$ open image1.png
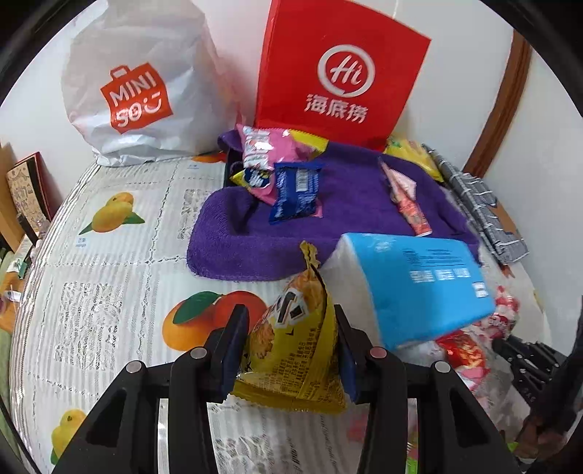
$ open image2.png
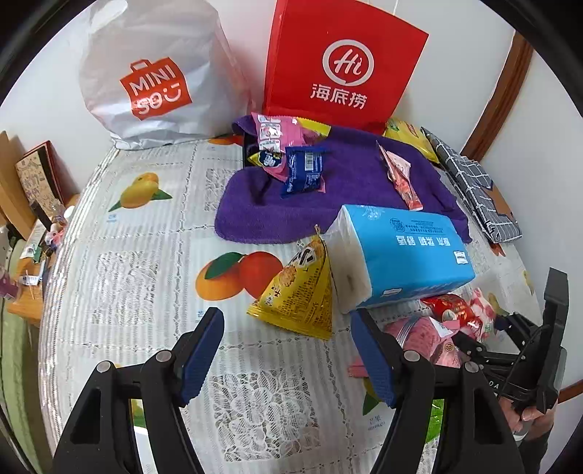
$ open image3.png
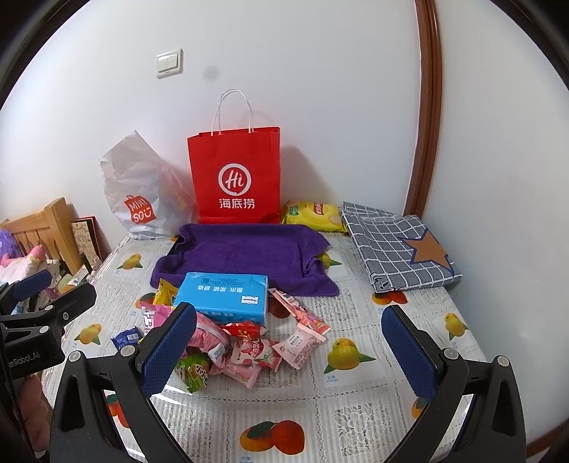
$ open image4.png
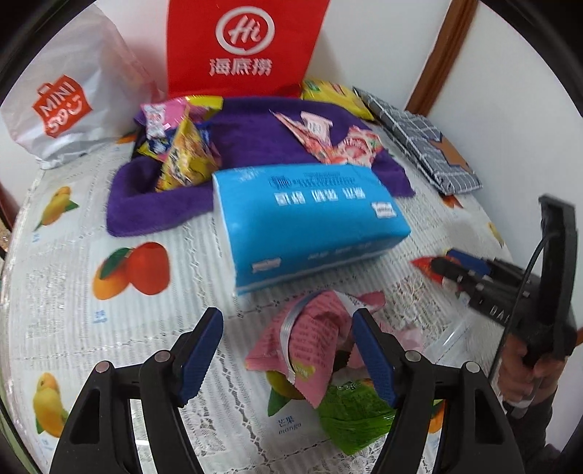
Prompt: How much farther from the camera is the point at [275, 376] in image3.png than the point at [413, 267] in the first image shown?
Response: 0.137 m

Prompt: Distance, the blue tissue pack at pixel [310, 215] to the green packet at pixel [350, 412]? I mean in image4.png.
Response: 0.133 m

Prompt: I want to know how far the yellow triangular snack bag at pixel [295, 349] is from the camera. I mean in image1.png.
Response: 0.079 m

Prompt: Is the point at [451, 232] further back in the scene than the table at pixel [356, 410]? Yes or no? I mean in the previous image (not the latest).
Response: Yes

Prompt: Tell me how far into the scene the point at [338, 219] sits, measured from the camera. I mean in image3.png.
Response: 0.610 m

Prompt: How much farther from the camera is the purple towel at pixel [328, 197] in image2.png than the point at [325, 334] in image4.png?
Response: 0.151 m

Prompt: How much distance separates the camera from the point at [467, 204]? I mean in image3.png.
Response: 0.422 m

